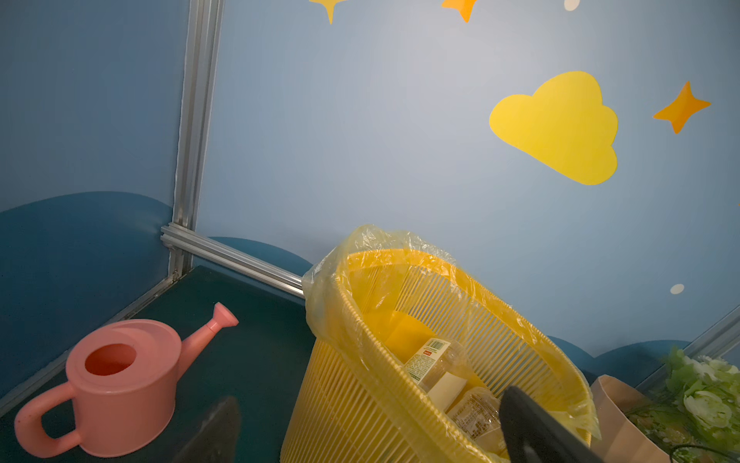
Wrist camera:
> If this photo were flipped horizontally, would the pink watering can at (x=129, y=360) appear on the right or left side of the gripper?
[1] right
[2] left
1
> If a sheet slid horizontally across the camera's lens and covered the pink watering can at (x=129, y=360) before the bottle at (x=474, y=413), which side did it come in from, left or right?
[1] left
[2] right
1
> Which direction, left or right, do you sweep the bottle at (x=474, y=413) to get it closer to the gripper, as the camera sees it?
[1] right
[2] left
2
